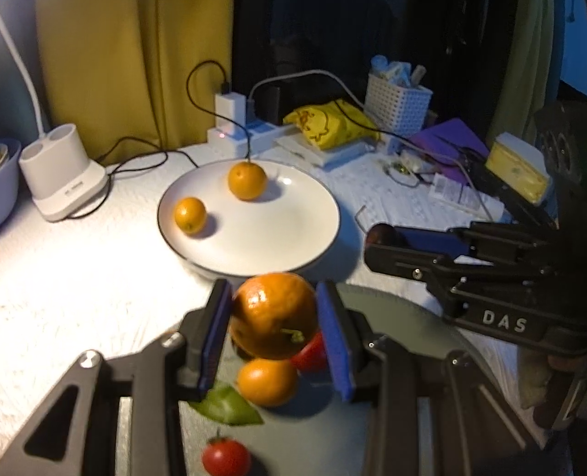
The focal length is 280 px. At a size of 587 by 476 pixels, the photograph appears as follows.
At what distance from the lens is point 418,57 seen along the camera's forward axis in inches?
29.50

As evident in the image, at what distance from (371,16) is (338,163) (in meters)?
0.47

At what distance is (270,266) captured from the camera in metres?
0.25

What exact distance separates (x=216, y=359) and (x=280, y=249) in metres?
0.18

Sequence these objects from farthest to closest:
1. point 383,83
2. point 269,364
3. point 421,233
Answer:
point 383,83 > point 421,233 > point 269,364

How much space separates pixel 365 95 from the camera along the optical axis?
1.769 feet

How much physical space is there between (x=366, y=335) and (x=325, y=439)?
11.6 centimetres

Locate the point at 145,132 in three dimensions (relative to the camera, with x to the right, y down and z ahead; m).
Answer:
(-0.219, -0.155, 0.353)

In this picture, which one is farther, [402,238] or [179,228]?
[179,228]

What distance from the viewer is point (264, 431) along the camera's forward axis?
14.7 cm

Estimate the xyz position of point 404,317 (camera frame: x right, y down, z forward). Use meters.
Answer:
(0.097, 0.070, 0.225)

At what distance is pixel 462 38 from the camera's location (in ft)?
2.16

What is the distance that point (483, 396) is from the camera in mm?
56

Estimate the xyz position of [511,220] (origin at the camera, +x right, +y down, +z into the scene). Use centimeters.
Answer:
(35.8, -2.1, 35.8)

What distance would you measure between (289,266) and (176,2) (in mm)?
339

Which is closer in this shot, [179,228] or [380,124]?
[179,228]

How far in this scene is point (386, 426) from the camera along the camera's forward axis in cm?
5.0

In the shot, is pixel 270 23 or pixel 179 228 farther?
pixel 270 23

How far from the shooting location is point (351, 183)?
37.3 centimetres

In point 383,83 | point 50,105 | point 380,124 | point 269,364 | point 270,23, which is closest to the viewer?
point 269,364

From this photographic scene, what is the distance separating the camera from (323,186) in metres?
0.30

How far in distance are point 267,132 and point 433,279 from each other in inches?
13.61

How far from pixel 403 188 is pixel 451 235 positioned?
0.760ft
